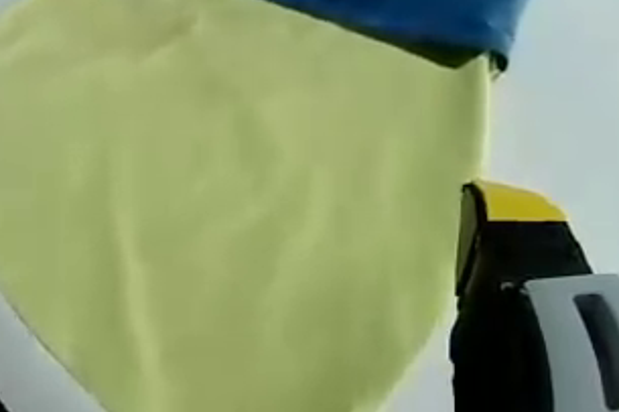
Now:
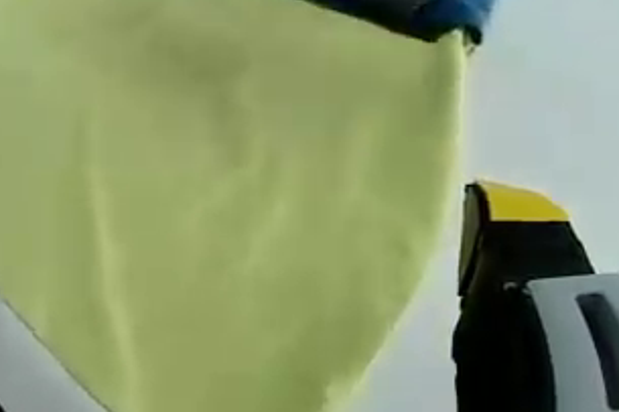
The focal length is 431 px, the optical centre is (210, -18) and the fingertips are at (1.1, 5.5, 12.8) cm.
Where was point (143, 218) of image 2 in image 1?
[166, 236]
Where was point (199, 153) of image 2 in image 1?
[224, 172]
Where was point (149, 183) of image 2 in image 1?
[172, 201]
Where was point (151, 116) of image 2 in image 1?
[174, 134]
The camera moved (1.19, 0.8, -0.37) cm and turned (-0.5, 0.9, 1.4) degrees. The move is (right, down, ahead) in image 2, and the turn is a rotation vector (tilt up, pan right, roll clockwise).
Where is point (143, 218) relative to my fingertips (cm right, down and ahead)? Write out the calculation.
Match in image 1: (166, 236)
Lens distortion: too large to triangulate
Depth ≈ 16.7 cm
Right of the camera ≈ -3.0 cm
Down from the camera ≈ 10.3 cm
Offset = (right, down, depth) - fingertips = (-3.0, 10.3, 16.7) - (1.1, 5.5, 12.8) = (-4.1, 4.8, 3.9) cm
Would the fingertips close on that exact spot? no
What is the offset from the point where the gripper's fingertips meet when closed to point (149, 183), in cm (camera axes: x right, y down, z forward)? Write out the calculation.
Match in image 1: (172, 201)
Lens distortion: too large to triangulate
Depth ≈ 18.2 cm
Right of the camera ≈ -2.8 cm
Down from the camera ≈ 9.3 cm
Offset = (right, down, depth) - fingertips = (-2.8, 9.3, 18.2) - (1.1, 5.5, 12.8) = (-3.9, 3.8, 5.4) cm
Would the fingertips close on that exact spot? no
